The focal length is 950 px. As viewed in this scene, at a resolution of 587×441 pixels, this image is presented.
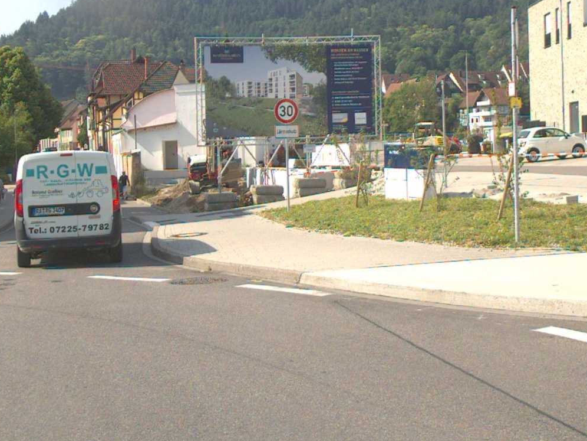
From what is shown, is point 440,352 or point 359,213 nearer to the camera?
point 440,352

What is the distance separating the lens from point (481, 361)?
7.40 m

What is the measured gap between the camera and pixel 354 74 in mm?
33635

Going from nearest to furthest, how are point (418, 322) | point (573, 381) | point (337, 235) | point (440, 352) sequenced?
point (573, 381), point (440, 352), point (418, 322), point (337, 235)

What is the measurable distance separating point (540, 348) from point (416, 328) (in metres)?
1.35

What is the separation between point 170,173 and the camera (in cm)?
6125

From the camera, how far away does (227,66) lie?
32.8 metres

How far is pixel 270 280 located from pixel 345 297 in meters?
1.91

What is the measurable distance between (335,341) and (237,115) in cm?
2508

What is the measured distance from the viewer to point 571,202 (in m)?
17.2

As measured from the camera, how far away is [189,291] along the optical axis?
37.6 feet

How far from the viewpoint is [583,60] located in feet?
207

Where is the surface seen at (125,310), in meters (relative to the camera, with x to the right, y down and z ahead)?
(-1.76, 0.89, 10.00)

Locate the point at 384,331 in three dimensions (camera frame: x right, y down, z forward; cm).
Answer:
(82, 95, 868)

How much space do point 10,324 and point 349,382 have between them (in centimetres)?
386

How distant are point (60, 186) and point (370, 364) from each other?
9100 mm

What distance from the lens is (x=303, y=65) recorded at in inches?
1309

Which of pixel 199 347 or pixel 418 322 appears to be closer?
pixel 199 347

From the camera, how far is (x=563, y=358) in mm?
7485

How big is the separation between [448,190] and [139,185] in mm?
36870

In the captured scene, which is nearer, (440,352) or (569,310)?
(440,352)

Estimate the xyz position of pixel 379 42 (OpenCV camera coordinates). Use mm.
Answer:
(3080, -6023, 33668)

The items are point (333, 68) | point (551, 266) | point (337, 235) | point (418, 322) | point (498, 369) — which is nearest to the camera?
point (498, 369)
